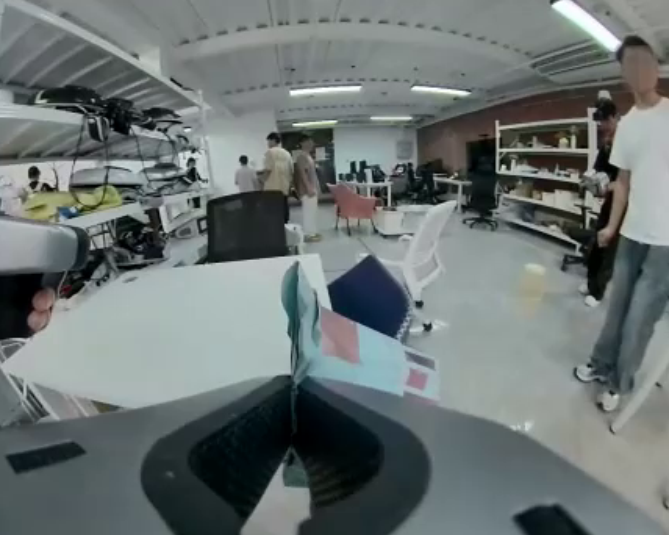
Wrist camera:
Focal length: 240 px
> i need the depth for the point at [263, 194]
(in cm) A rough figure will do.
129
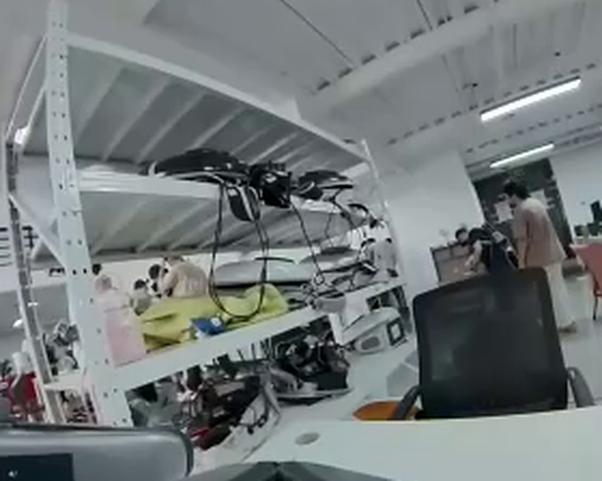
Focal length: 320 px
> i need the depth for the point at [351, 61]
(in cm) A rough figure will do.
280
